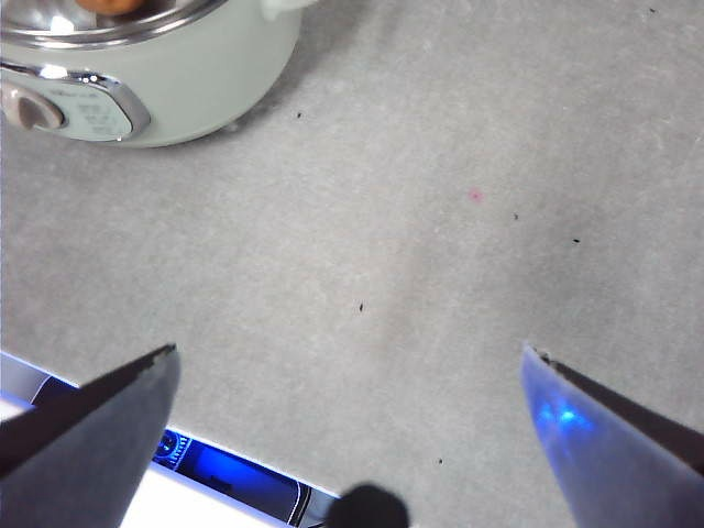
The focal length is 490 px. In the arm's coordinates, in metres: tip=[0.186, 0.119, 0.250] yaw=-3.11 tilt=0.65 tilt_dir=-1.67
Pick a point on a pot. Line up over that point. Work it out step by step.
Pot: pixel (155, 77)
Spot straight below the gripper: (322, 383)
Offset right in the picture ~ -0.109 m
Offset up in the picture ~ 0.171 m
Picture right, in the arm's axes = (cos(yaw), sin(yaw)) = (cos(-3.11), sin(-3.11)) = (-1.000, -0.032)
Picture up, in the arm's axes = (-sin(yaw), cos(yaw)) = (0.032, -1.000)
Move = offset right * picture right + offset up * picture up = -0.109 * (-1.000, -0.032) + 0.171 * (0.032, -1.000) = (0.114, -0.168) m
New position = tip + move = (0.186, 0.119) + (0.114, -0.168) = (0.300, -0.049) m
Length of the move = sqrt(0.114**2 + (-0.168)**2) = 0.203 m
Lined up before the move (within 0.02 m)? 0.203 >= 0.02, so no
